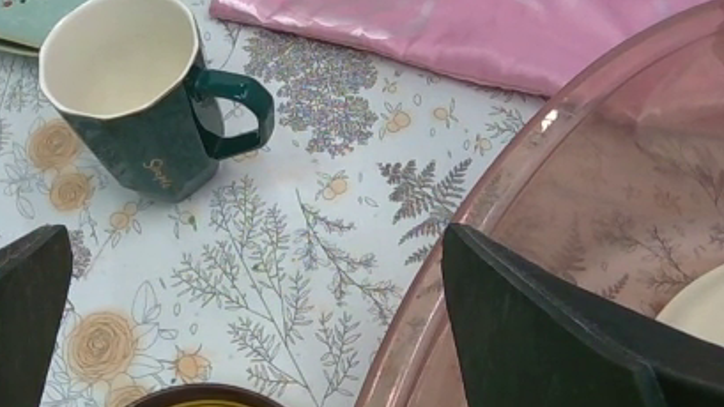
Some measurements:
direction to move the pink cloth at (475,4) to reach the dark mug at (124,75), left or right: left
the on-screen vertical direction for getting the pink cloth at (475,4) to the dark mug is down
